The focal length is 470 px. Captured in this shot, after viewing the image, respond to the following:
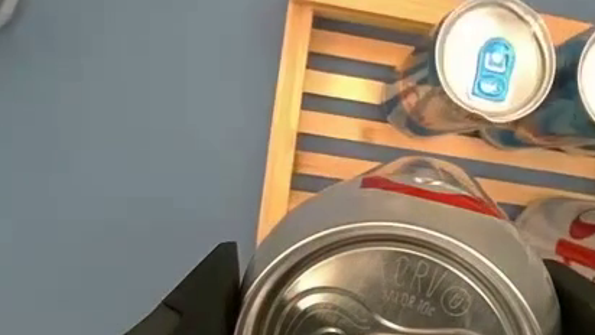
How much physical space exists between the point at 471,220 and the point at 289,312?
0.036 metres

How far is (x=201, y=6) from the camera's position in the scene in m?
0.317

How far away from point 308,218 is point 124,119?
0.259 metres

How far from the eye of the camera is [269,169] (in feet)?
0.990

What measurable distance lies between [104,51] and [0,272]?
156mm

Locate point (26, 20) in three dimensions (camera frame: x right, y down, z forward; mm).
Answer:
(-167, -91, 326)

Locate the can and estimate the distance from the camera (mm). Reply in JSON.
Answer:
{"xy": [393, 332], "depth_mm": 74}

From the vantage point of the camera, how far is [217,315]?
7.4 cm

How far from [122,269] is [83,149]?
8.0 centimetres

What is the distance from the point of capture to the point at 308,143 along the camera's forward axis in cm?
31.6

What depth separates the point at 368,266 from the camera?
0.075 metres

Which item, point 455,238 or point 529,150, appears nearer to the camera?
point 455,238

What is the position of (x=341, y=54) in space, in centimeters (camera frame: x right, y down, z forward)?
(2.9, -7.2, 30.7)

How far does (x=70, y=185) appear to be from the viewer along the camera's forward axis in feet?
1.058

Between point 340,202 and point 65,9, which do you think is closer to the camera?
point 340,202

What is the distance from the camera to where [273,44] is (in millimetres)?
313

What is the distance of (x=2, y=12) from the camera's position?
312 millimetres
